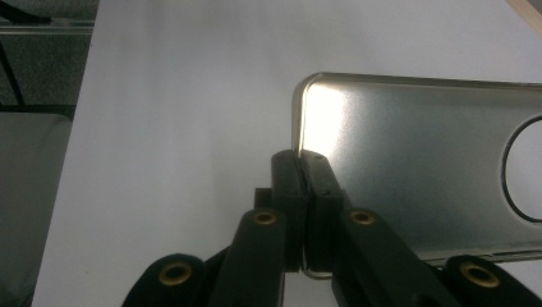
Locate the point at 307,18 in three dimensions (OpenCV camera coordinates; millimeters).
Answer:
(38, -142, 290)

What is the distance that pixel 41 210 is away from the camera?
20.9cm

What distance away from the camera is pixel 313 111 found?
93 millimetres

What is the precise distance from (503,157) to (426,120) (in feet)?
0.129

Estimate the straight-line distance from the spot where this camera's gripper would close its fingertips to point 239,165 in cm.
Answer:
8.7

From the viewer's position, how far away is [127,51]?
0.754 feet

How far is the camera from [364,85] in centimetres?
9.2

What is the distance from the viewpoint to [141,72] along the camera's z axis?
0.727 feet

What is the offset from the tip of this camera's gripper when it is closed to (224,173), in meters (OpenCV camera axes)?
(-0.041, 0.007, 0.078)

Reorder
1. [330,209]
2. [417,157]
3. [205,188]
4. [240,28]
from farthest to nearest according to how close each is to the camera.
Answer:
[240,28] → [205,188] → [417,157] → [330,209]

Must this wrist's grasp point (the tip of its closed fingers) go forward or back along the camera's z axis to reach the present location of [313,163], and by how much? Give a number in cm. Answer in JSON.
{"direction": "back", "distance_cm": 2.4}

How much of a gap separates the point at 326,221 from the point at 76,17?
142.2 cm

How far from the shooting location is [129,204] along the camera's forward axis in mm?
170

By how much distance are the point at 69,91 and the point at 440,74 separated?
1.079 meters

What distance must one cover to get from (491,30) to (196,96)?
1.196 ft

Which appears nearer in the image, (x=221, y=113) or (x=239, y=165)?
(x=239, y=165)

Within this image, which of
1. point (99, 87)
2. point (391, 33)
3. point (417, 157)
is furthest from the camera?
point (391, 33)

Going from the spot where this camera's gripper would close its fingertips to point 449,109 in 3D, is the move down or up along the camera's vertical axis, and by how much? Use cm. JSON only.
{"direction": "up", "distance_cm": 2.2}

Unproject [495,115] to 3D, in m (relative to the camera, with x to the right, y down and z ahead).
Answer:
(0.083, -0.014, 0.102)

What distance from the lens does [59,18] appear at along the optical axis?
1.086 m

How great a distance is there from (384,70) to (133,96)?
224 millimetres

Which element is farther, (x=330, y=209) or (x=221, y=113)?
(x=221, y=113)

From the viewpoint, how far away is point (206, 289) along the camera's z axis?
2.10 inches

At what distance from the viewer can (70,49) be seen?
1.016 m

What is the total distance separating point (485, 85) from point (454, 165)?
0.101 ft

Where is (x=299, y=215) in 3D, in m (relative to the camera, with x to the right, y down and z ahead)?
(0.008, 0.016, 0.073)

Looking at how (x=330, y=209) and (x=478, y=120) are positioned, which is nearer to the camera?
(x=330, y=209)
